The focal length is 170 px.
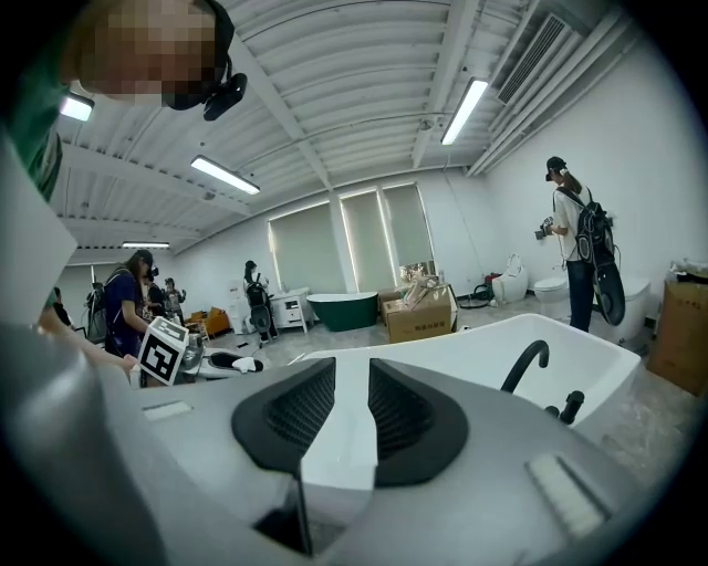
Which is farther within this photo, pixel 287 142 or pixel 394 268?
pixel 394 268

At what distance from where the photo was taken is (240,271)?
12.203 feet

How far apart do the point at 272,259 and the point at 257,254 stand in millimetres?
440

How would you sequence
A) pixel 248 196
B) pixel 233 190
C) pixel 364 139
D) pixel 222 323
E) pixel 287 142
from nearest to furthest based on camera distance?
1. pixel 287 142
2. pixel 364 139
3. pixel 233 190
4. pixel 248 196
5. pixel 222 323

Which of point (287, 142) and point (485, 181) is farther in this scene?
point (485, 181)

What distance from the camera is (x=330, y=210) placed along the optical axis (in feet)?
11.241

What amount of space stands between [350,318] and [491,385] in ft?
7.897

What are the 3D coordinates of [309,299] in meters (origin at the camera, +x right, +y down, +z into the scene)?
(-0.768, 0.420, 3.080)

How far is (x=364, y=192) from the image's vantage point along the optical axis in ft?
11.010

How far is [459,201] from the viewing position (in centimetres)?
296.8

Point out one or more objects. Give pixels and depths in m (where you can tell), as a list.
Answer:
- ribbed ceiling (365,67)
- backpack (596,233)
- green bathtub (344,308): 2.791 m

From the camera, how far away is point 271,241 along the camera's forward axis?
3.647m

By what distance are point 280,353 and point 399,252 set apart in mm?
2877

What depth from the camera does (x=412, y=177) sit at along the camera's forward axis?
10.283 ft

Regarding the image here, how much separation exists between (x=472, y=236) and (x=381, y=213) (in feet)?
6.509

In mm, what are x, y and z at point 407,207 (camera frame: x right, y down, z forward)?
(1201, -1449, 3230)

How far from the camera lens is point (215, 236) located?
12.344 feet

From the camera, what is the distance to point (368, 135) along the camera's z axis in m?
2.099
